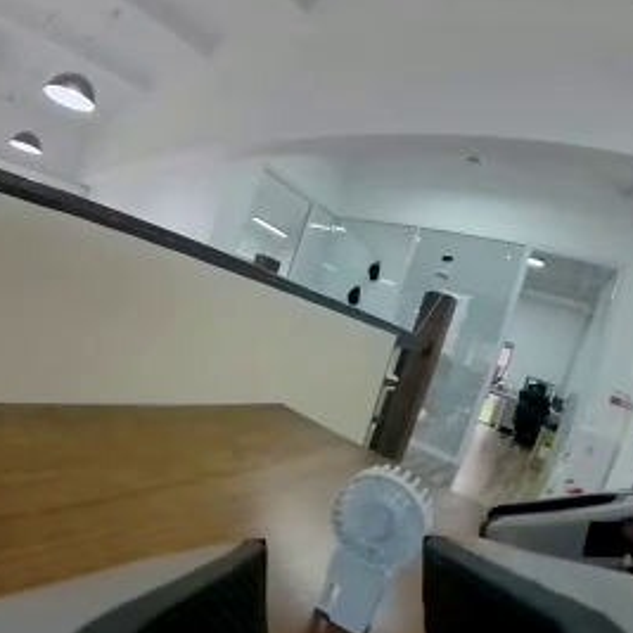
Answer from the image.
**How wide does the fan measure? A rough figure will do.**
Edge to edge, the fan spans 57 mm.

